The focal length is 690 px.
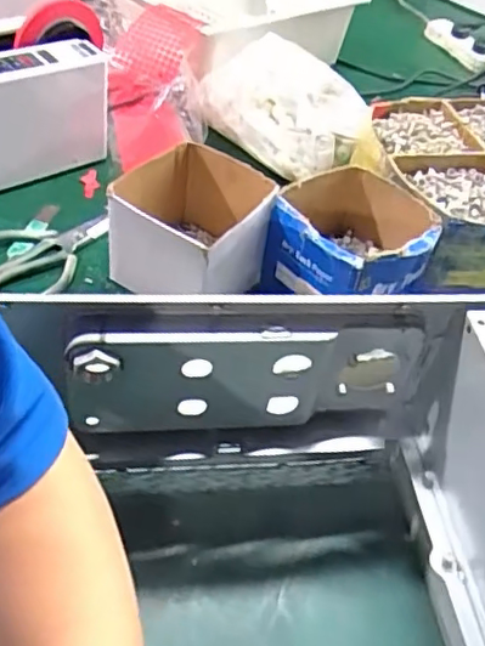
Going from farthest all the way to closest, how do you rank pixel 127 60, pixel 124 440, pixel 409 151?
pixel 127 60 → pixel 409 151 → pixel 124 440

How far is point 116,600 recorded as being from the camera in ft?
0.944

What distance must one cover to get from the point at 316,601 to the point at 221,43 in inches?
28.16

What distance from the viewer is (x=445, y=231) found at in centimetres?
72.0

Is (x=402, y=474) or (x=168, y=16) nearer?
(x=402, y=474)

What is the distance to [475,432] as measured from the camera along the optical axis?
20.61 inches

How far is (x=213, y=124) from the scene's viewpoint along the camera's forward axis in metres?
0.947

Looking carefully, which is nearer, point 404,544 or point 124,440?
point 124,440

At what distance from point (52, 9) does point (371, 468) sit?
0.672 m

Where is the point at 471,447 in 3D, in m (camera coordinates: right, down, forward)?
(0.175, 0.095, 0.527)

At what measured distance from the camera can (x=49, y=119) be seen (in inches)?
35.13

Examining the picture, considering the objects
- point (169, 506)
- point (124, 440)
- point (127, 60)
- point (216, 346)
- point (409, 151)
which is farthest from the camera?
point (127, 60)

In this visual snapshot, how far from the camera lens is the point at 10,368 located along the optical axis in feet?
0.966

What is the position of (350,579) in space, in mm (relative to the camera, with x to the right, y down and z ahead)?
(89, 210, 571)

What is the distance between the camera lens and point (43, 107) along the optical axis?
881mm

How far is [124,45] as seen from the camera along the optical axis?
3.298 ft

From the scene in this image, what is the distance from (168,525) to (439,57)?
1.052 m

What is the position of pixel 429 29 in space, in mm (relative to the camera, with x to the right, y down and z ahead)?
(356, -558, 1294)

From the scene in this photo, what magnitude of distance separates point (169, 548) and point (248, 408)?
0.137 meters

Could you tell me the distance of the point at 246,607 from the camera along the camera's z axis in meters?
0.547

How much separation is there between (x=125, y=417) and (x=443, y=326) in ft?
0.817

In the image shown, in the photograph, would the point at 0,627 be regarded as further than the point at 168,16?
No

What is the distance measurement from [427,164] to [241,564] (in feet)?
1.608
